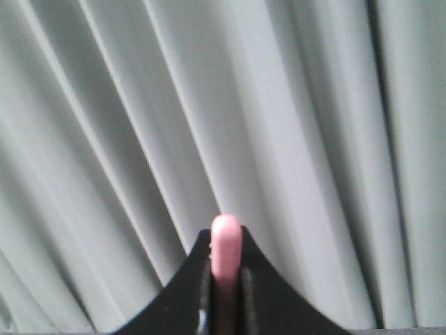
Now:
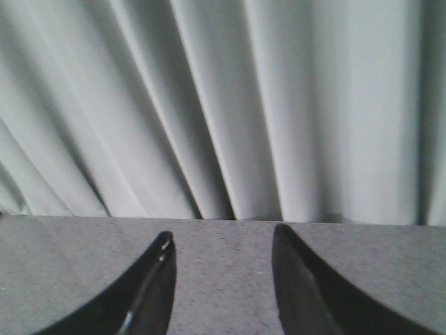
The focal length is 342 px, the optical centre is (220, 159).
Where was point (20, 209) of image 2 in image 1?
[7, 327]
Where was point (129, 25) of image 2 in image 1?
[120, 167]
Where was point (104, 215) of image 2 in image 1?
[90, 330]
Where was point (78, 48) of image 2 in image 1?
[77, 183]
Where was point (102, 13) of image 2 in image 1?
[99, 157]
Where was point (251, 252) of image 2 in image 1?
out of view
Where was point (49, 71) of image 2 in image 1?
[50, 200]
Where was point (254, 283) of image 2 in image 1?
out of view
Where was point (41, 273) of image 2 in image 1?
out of view
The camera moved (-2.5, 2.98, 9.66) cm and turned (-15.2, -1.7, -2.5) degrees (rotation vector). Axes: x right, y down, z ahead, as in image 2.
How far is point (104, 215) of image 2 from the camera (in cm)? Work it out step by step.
Match in image 1: (90, 330)
Lens distortion: small
Corrected for the turn = (90, 330) rotated by (15.2, 1.7, 2.5) degrees = (107, 222)
Parallax in y = 222 - 215 = 7 px, too small to triangulate
Depth ~ 69.9 cm
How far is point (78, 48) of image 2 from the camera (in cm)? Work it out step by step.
Match in image 1: (77, 183)
Lens distortion: small
Corrected for the turn = (77, 183) rotated by (15.2, 1.7, 2.5) degrees = (87, 85)
Parallax in y = 85 - 48 = 37 px
Pixels from centre = 85 - 159 = -74 px
Depth = (focal length * move down - pixels from centre * move ahead) / parallax = (342 * 2.98 - (-74) * 9.66) / 37 = (1019.16 - (-714.84)) / 37 = 1734 / 37 = 46.9 cm
